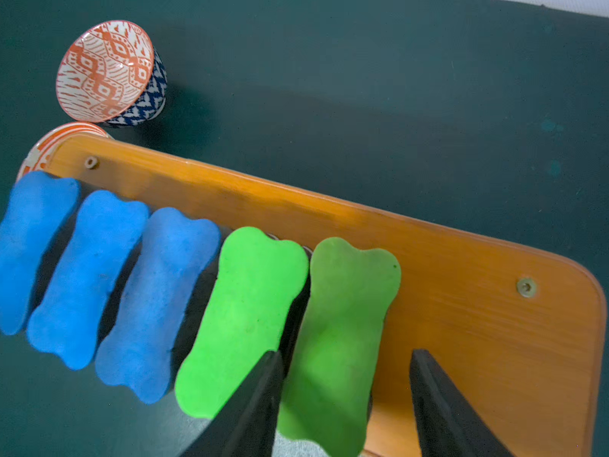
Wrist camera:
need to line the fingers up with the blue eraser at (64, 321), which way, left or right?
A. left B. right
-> A
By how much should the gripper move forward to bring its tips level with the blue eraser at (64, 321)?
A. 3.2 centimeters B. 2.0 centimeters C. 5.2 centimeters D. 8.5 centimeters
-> B
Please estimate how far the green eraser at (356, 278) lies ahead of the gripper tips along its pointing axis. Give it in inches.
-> 0.6 inches
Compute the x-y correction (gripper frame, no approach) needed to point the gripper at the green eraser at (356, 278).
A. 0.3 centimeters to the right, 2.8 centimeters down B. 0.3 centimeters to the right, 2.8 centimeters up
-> B
